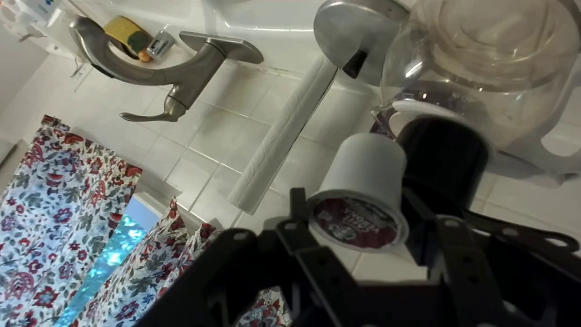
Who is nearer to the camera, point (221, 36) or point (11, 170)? point (221, 36)
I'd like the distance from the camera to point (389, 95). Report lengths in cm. It's 28.7 cm away.
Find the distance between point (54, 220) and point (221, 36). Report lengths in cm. I get 51.8 cm.
